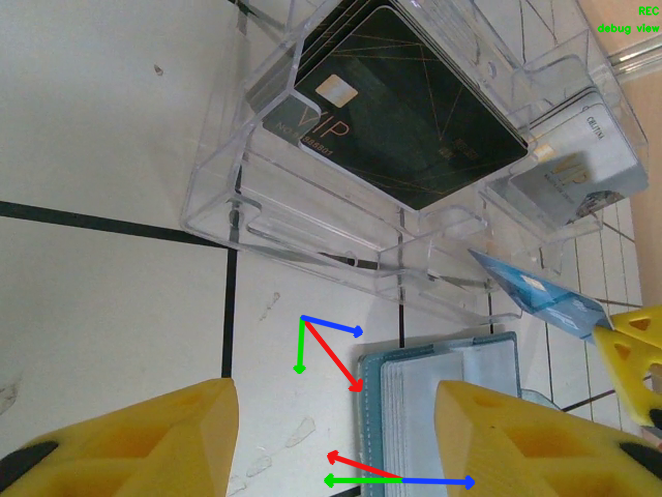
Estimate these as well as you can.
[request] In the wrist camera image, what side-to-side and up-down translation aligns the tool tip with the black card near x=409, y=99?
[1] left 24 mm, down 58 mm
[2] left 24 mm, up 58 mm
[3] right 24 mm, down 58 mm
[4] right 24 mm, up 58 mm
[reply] 4
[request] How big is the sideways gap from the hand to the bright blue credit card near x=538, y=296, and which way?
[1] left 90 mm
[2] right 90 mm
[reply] 2
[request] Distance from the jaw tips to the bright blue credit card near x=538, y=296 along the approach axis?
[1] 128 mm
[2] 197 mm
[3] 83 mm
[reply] 3
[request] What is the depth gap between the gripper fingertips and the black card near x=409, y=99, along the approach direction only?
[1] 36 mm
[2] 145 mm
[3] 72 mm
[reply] 3
